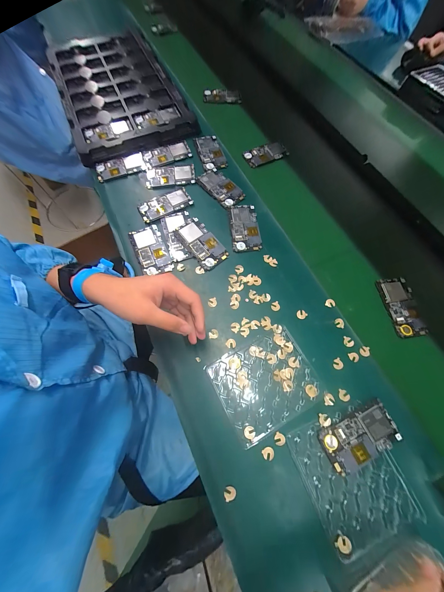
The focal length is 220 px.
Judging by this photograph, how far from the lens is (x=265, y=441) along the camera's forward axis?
0.35 m

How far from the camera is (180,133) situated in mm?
603

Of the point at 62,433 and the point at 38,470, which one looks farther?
the point at 62,433

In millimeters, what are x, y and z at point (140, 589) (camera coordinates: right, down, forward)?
(-146, 528, 388)

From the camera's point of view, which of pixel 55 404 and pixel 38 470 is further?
pixel 55 404

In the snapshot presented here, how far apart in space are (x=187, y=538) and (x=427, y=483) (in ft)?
1.45

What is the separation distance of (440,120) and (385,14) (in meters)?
0.75

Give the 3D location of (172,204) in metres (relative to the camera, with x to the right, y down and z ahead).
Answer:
(-0.119, -0.221, 0.522)

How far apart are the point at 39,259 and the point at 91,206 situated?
122.4 centimetres

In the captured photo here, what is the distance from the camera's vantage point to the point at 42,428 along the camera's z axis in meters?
0.22

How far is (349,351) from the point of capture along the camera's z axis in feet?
1.32

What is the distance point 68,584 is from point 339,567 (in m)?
0.34

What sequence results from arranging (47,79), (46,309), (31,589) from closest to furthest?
(31,589)
(46,309)
(47,79)

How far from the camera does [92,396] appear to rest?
0.991 ft

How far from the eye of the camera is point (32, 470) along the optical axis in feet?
0.66

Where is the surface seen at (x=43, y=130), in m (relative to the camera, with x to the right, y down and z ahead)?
(-0.738, -0.682, 0.891)

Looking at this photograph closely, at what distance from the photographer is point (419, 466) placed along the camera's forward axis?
13.25 inches

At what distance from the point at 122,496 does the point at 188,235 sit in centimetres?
55.6

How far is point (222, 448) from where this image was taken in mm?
343

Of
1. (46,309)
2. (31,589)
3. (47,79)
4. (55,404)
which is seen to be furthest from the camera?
(47,79)

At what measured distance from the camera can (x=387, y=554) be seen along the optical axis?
302mm

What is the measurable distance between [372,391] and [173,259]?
451 mm

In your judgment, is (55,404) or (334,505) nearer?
(55,404)
